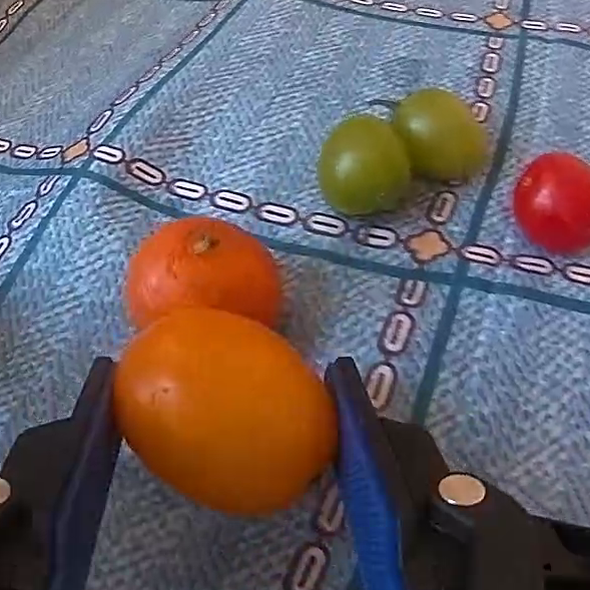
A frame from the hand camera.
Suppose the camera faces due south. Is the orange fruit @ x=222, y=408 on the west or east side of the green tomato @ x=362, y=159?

East.

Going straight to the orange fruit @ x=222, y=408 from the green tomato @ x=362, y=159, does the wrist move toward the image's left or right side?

Left.

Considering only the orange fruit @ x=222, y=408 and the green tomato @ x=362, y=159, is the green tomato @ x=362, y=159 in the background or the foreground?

The background.

